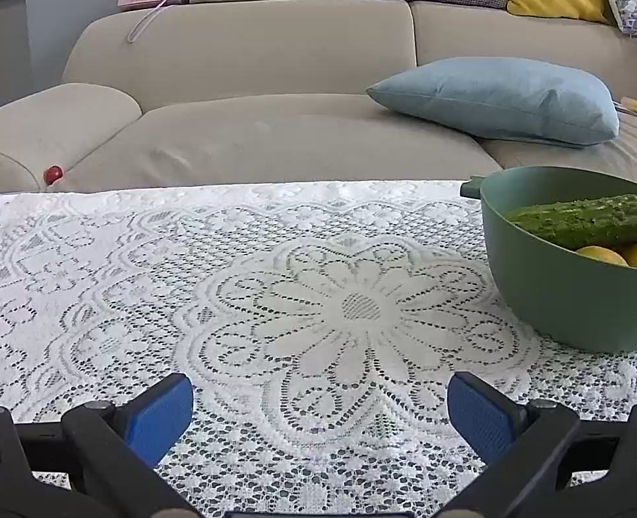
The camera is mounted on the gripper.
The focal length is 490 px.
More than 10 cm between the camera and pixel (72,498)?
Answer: no
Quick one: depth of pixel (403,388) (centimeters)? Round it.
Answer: 28 cm
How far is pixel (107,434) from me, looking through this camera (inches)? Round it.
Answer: 3 in
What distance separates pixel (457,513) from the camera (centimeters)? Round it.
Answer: 6 cm
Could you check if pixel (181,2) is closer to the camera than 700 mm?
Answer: no
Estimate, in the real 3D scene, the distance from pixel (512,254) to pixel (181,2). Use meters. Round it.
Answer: 1.32 m
